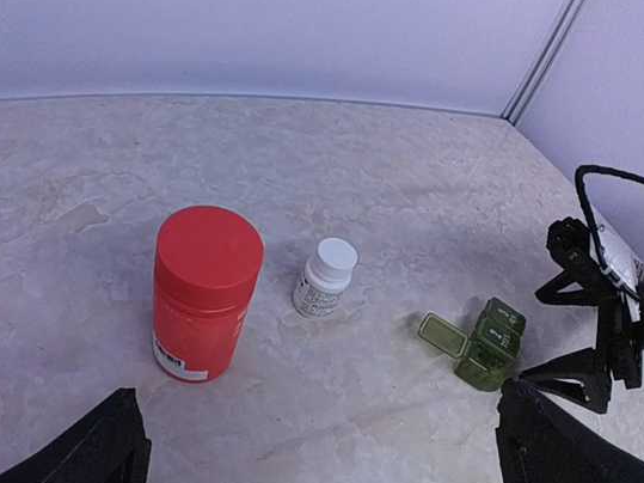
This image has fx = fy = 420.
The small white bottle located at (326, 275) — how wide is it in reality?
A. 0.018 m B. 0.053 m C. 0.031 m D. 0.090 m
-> C. 0.031 m
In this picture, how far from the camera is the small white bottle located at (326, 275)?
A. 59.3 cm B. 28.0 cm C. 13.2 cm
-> B. 28.0 cm
